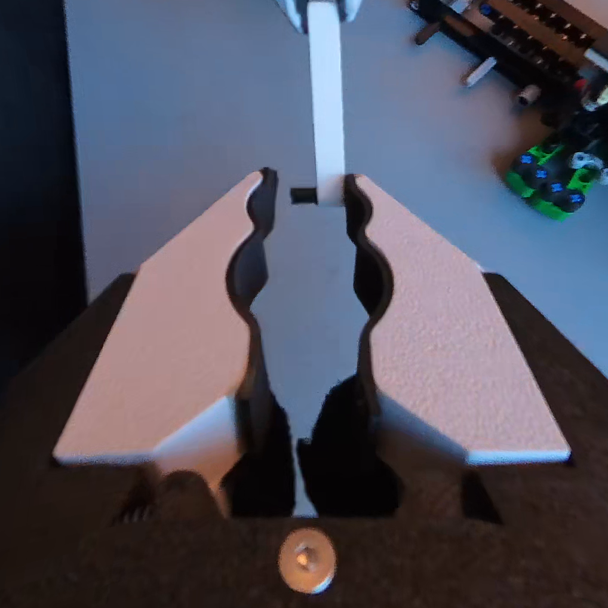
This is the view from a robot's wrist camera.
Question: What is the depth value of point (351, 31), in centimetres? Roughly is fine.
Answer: 22 centimetres, roughly.

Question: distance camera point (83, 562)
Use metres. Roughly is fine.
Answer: Close to 0.06 metres.

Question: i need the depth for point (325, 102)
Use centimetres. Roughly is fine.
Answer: Estimated at 12 centimetres.

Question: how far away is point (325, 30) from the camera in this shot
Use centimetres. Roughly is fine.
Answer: Looks like 11 centimetres.

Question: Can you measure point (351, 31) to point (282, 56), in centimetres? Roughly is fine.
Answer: roughly 4 centimetres

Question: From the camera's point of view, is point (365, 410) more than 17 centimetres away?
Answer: no

